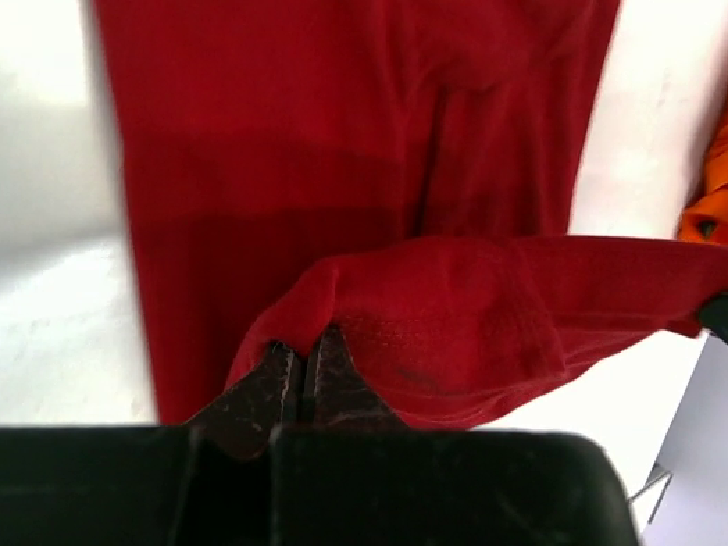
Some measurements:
Quick check: how far is the flat red cloth located at (316, 75) from the point at (400, 321) in centimeters? Answer in a sentence. Answer 'missing' if you can't see it.
=> My estimate is 9 cm.
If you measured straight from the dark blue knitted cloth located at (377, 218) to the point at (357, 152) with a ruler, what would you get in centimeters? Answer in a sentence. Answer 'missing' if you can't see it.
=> missing
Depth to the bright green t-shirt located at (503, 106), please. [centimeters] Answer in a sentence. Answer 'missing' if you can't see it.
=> missing
